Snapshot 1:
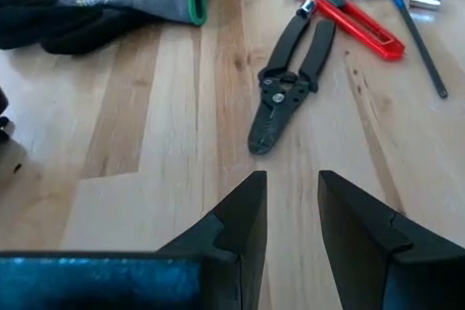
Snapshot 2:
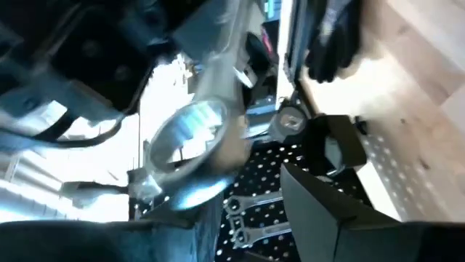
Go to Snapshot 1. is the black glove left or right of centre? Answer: left
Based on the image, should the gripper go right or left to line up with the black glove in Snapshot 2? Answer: right
